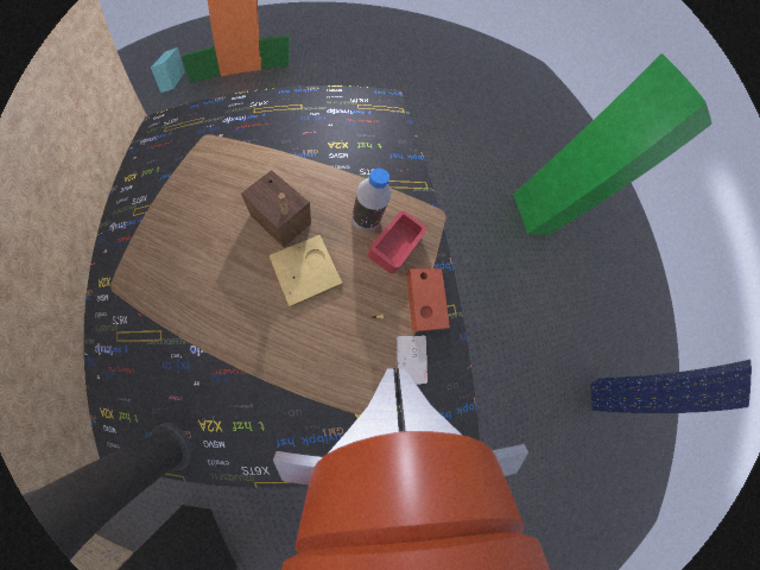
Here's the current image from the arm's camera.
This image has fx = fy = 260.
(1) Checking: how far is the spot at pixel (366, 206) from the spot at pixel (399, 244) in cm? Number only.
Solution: 11.1
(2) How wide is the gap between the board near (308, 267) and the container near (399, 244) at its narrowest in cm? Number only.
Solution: 6.6
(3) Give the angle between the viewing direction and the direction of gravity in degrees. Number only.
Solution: 19
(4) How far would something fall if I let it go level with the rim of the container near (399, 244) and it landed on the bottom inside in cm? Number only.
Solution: 2.6
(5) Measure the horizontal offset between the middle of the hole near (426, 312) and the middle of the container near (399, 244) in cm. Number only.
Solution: 14.0
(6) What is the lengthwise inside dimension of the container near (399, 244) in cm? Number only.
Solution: 9.2
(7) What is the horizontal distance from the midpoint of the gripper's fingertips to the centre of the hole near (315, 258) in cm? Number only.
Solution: 18.5
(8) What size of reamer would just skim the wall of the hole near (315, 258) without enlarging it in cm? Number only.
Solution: 3.5
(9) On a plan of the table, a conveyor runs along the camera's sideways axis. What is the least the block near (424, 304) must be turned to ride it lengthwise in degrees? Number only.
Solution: 85
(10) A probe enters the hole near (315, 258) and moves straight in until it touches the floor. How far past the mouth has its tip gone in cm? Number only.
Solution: 0.4
